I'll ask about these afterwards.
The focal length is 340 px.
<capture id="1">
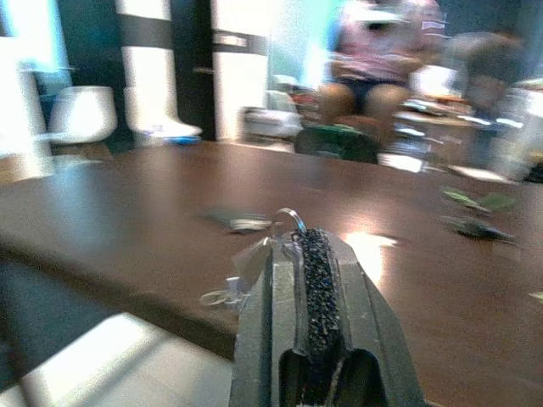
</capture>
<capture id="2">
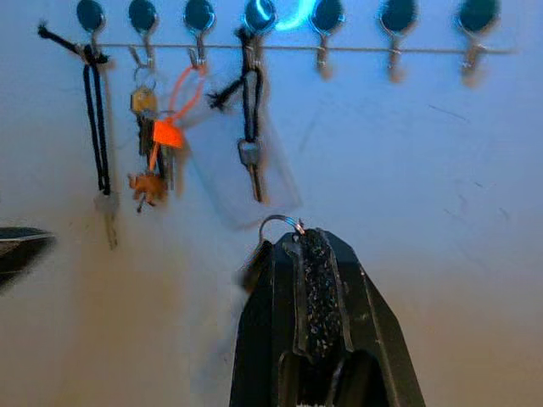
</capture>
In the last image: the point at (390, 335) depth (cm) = 7.2
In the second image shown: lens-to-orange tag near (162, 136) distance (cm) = 22.4
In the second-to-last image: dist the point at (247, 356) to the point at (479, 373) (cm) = 30.5
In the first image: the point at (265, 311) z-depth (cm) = 7.7
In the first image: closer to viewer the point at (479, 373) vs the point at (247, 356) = point at (247, 356)
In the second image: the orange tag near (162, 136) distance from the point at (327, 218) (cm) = 12.5
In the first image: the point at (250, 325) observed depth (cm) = 7.5
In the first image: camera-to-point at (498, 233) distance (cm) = 52.4
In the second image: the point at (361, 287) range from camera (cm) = 8.2
